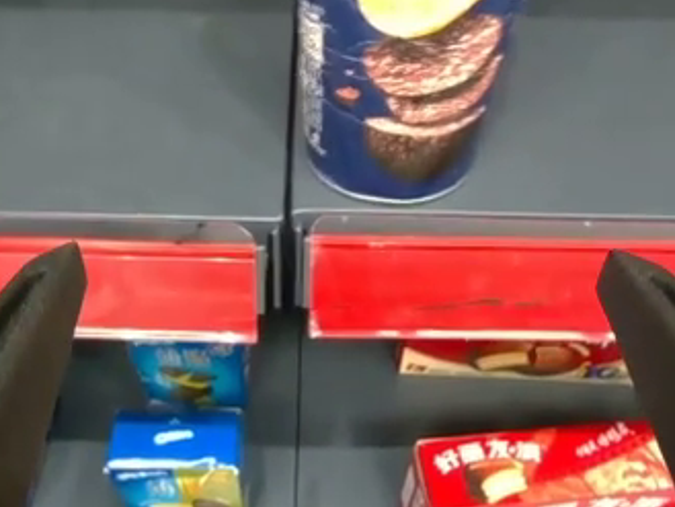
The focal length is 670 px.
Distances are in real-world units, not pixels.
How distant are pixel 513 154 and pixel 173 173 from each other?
144 millimetres

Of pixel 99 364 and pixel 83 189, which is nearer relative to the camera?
pixel 83 189

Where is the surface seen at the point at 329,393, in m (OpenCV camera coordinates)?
(-0.010, 0.164, 0.774)

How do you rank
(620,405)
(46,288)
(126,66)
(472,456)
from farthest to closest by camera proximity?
(620,405), (472,456), (126,66), (46,288)

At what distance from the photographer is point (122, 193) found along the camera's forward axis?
0.881 feet

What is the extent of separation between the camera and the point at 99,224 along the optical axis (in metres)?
0.26

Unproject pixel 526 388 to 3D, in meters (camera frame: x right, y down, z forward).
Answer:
(0.218, 0.158, 0.780)

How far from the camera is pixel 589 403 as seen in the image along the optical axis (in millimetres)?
770

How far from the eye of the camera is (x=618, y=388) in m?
0.78

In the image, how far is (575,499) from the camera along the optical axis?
1.870 feet

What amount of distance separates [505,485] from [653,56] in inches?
14.77

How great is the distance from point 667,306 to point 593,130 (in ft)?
0.70

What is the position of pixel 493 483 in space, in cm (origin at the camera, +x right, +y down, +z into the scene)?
(13.3, 19.8, 57.2)

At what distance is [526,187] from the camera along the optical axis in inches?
11.03

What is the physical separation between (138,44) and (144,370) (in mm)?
430

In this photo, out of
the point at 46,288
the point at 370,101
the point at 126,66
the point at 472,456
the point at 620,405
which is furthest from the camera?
the point at 620,405

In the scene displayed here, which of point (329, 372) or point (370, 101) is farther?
point (329, 372)

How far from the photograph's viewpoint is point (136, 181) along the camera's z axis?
0.899 feet

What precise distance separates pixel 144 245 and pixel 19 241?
5.0cm

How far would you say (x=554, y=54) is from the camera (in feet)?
1.11

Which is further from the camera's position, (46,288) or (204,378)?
(204,378)

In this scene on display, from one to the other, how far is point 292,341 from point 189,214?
1.850 feet

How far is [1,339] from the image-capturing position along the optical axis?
94 millimetres
